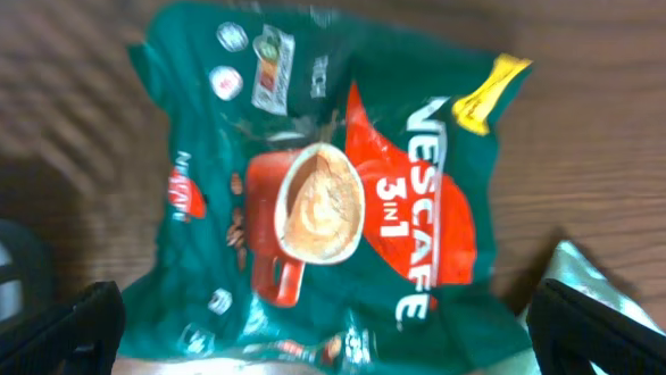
1. depth from camera for the spot at (573, 155)
Answer in inches. Number only.
10.4
2. I want to know how far the spot at (165, 276) is from the camera. Answer in inches. Number only.
8.1
3. the camera and the spot at (390, 117) less than 3 inches apart? Return a boolean.
False
4. Estimate how far the spot at (573, 155) lies from the spot at (53, 52) in the physical scene. Answer in inches. Number only.
14.7
5. What is the depth value of the spot at (534, 67), in inches? Number only.
10.3
6. How far do you reckon the spot at (608, 42) is from the spot at (534, 67), in inches? Number only.
2.2
7. Kindly provide the distance between the spot at (390, 117) and the spot at (165, 276). Answer in inches. Number only.
5.9
8. What's the distance to the spot at (608, 42) from the camera position, in inches? Number only.
10.3
